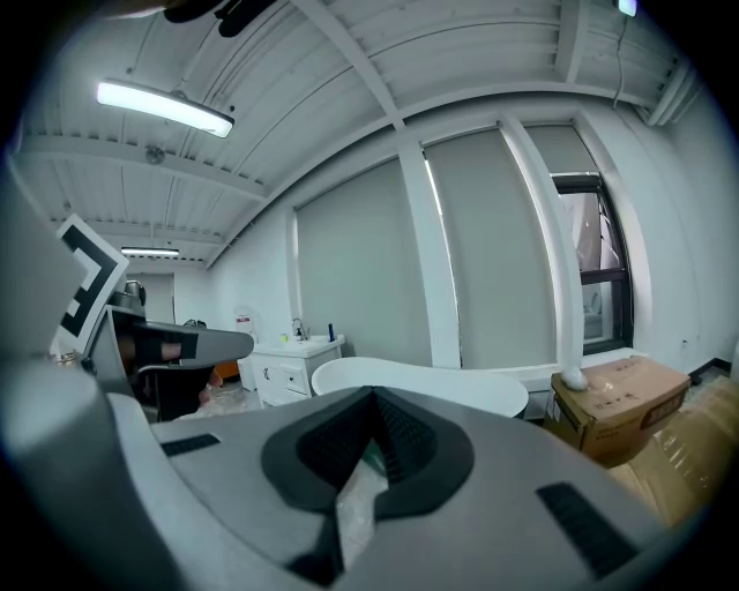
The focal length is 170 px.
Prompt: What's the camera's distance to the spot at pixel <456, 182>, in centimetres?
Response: 124.8 centimetres.

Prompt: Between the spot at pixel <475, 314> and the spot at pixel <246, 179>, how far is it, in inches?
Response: 119.4 inches.

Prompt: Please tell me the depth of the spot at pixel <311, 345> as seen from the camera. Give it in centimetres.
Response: 153.8 centimetres.

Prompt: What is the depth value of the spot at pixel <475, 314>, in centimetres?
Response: 125.0 centimetres.

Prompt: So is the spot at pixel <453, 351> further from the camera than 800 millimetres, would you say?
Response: Yep.

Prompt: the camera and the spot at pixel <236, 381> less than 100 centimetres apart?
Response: Nope.

